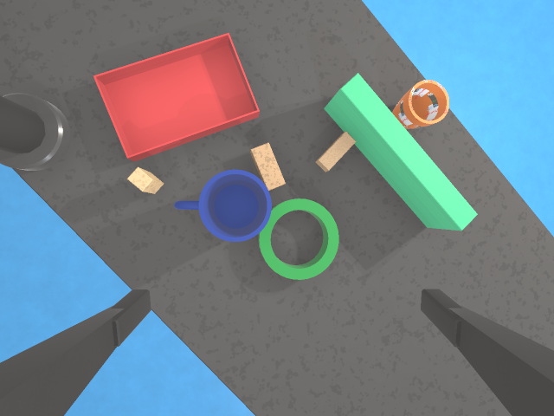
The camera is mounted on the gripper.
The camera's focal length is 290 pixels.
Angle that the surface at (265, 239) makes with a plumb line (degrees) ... 90
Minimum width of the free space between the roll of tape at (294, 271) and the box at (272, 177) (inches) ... 0.8
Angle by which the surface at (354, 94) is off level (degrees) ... 0
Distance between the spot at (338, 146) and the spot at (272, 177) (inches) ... 3.9
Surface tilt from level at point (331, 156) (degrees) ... 0
